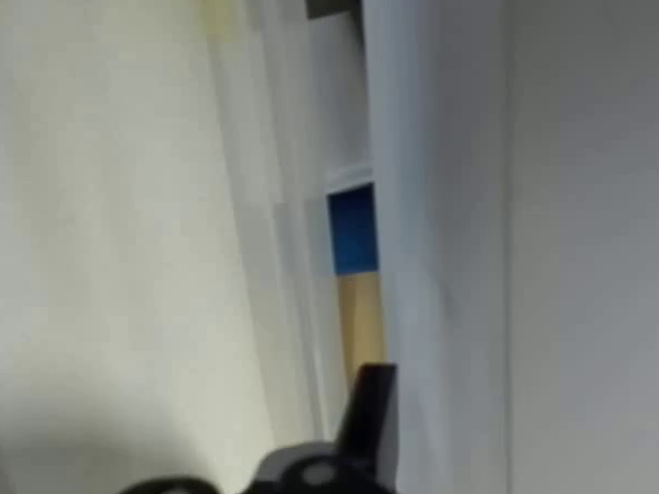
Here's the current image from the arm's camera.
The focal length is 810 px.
Which of these two is further from the camera: the spot at (273, 416), the spot at (24, 272)? spot at (273, 416)
How distant is the spot at (24, 272) from the spot at (43, 327) in millimeters? Just the number. 18
Distance between the spot at (162, 15) and the spot at (273, 416) please
Use millimeters. Just the number. 139
Is the camera more than 600 millimetres away from the spot at (9, 434)? Write 1 for yes and 0 for no. 0
Along the viewing direction, how far away is the spot at (267, 390) in millimeters? Just the number. 292
Depth estimate for the spot at (162, 15), please. Use millimeters. Just the number. 247
does the spot at (150, 204) exceed 410 millimetres in distance from the camera
Write 1 for yes and 0 for no. 0
Please verify whether the lens is less than 100 millimetres from the spot at (43, 327). Write 1 for yes and 0 for no. 0
